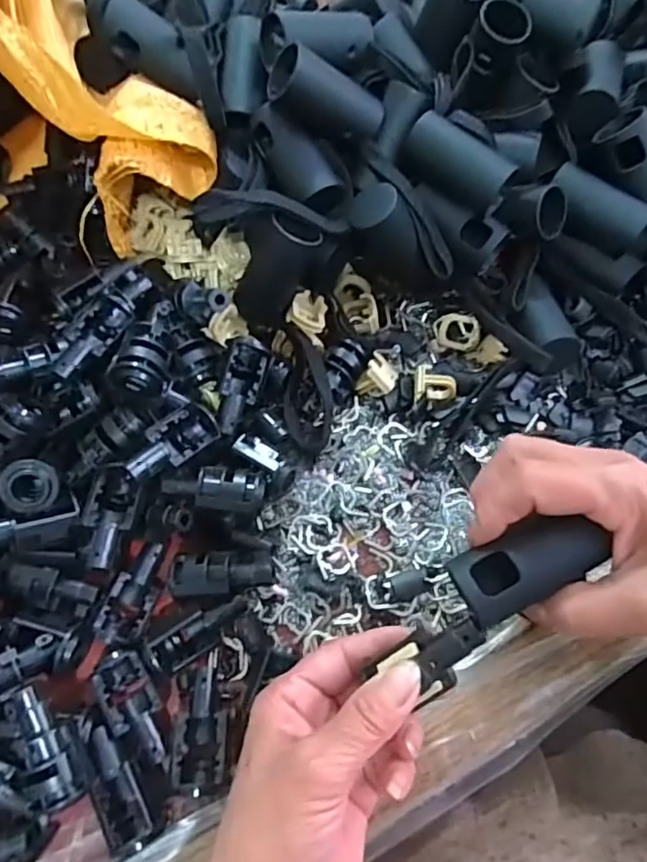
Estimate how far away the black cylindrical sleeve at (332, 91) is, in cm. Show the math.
Opposite edges: (273, 66), (374, 136)
Physical size ≈ 6.9 cm
Apparent size = sqrt((374 - 273)^2 + (136 - 66)^2) = 123 px
Focal length ≈ 580 px
Distance = focal length * physical size / apparent size = 580 * 6.9 / 123 = 32.5 cm
